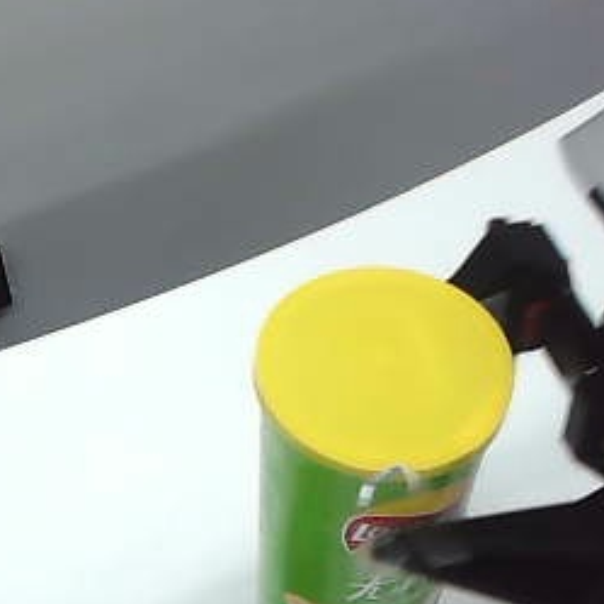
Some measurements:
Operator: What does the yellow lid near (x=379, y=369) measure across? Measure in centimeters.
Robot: 7.0 centimeters
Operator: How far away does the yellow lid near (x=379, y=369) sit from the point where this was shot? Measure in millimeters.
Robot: 307 millimeters
